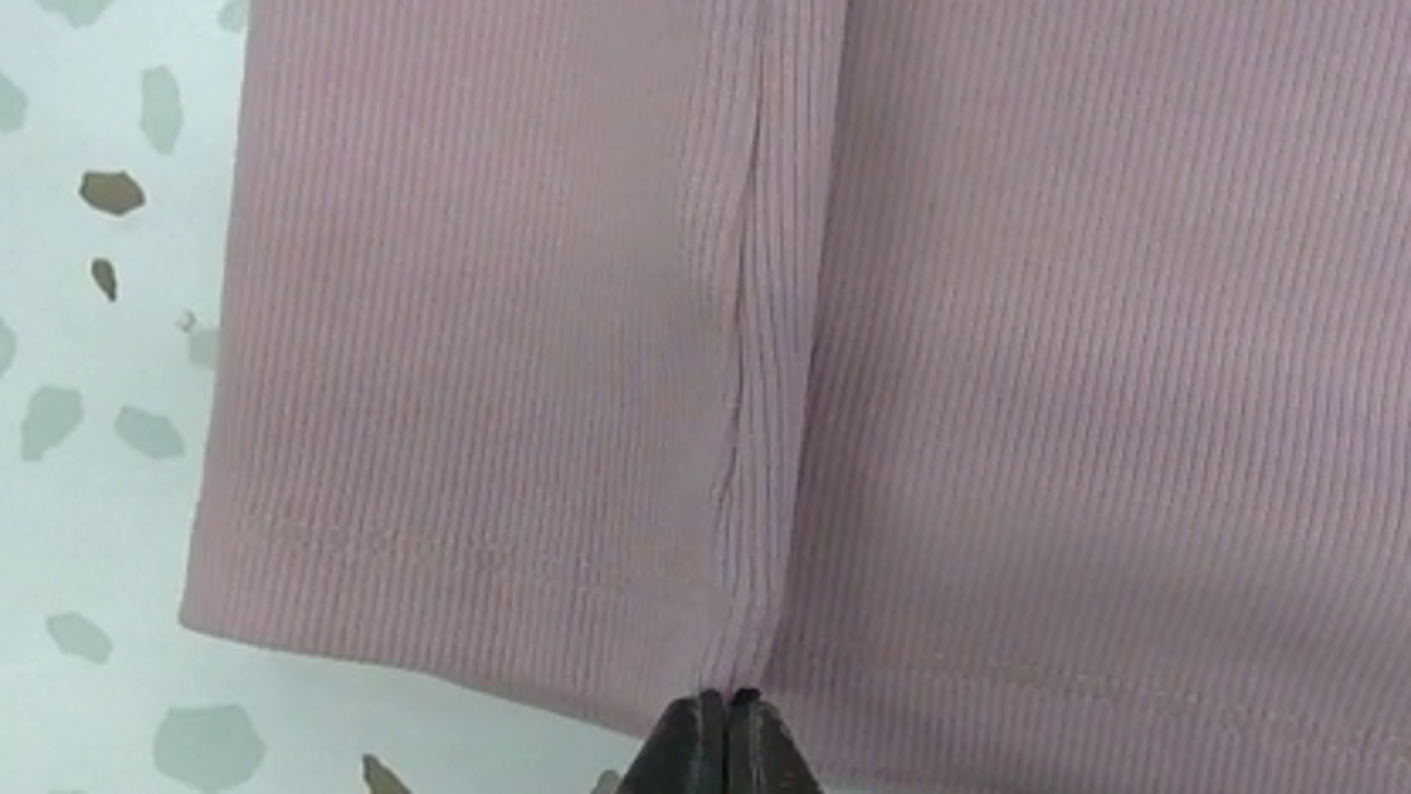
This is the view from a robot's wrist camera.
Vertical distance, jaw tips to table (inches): 1.4
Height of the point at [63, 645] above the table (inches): 0.0
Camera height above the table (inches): 6.9
